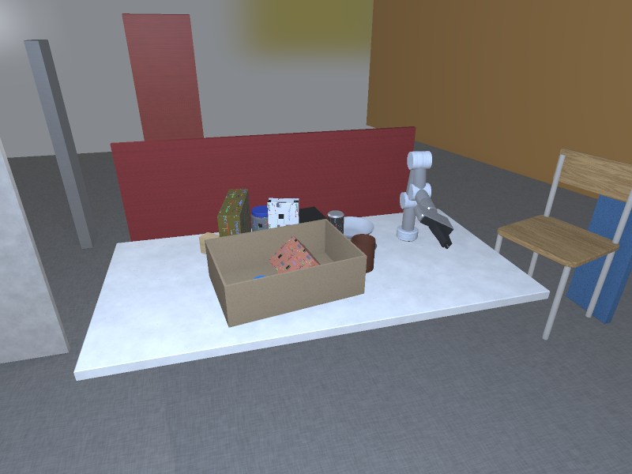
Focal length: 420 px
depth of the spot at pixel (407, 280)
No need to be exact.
4 feet.
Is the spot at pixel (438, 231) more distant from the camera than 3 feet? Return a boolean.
True
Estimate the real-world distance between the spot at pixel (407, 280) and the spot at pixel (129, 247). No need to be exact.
3 feet.
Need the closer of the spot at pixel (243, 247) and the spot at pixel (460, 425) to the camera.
The spot at pixel (243, 247).
